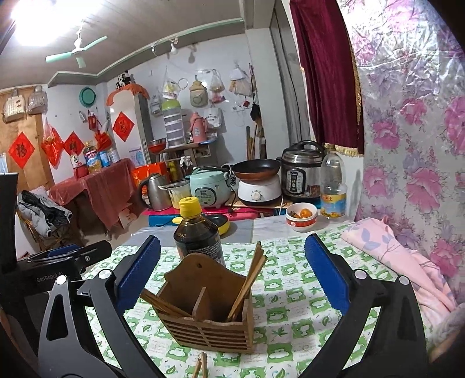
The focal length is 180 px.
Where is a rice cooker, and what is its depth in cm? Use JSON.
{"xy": [209, 187], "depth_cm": 89.4}
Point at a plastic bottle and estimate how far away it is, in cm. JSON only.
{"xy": [333, 189], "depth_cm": 58.3}
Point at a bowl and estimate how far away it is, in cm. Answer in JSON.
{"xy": [301, 225], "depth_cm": 57.4}
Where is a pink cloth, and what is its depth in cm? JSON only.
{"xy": [370, 234], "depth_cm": 38.4}
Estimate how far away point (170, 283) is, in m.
0.259
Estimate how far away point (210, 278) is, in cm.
24.2
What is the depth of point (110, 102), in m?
1.985
